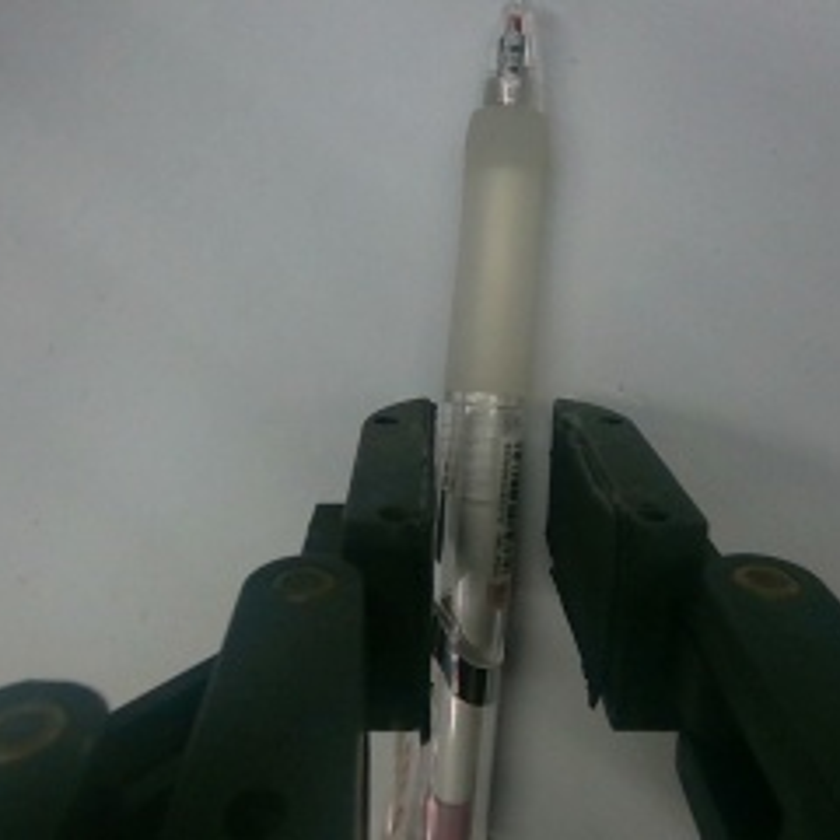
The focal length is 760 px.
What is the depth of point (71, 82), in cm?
13.6
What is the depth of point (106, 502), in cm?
13.8
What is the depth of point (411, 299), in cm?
11.9
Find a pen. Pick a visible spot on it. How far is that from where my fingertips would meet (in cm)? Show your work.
Where the fingertips would meet: pixel (485, 463), depth ≈ 11.2 cm
Pen: pixel (505, 152), depth ≈ 10.3 cm
Forward = object depth − fingertip depth = 10.3 − 11.2 = -0.9 cm
Right of the fingertips ≈ 0.2 cm
Down from the fingertips ≈ -4.3 cm
Straight-line distance = √(forward² + right² + down²) = √((-0.9)² + 0.2² + (-4.3)²) = 4.4 cm
